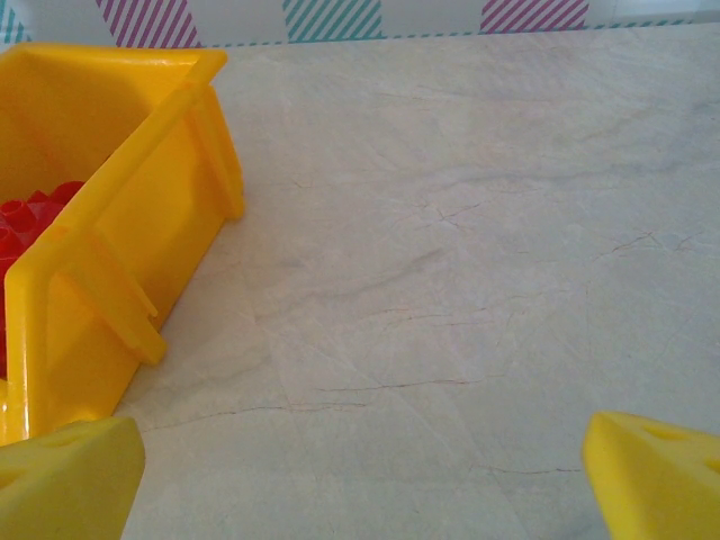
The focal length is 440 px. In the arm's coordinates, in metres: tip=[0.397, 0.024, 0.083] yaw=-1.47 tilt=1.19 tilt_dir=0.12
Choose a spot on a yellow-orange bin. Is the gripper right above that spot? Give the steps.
Yellow-orange bin: pixel (114, 107)
Spot straight below the gripper: (375, 519)
Error right in the picture ≈ -0.127 m
Error up in the picture ≈ 0.182 m
Picture right, in the arm's axes = (cos(yaw), sin(yaw)) = (cos(-1.47), sin(-1.47)) = (0.101, -0.995)
Picture up, in the arm's axes = (-sin(yaw), cos(yaw)) = (0.995, 0.101)
Move = error right * picture right + error up * picture up = -0.127 * (0.101, -0.995) + 0.182 * (0.995, 0.101) = (0.168, 0.145) m
Goal = tip + move = (0.397, 0.024) + (0.168, 0.145) = (0.565, 0.169) m
Distance to move = sqrt(0.168^2 + 0.145^2) = 0.222 m
Lined up (within 0.02 m)? 0.222 >= 0.02, so no
